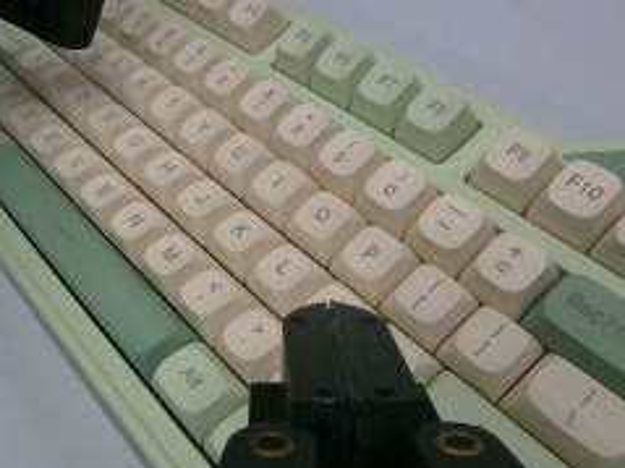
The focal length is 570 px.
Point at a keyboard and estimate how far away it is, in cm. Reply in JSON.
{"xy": [215, 171], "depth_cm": 18.0}
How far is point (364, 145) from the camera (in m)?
0.163
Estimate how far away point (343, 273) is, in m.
0.151
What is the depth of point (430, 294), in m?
0.140
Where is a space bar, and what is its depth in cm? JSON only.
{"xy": [134, 317], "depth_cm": 15.5}
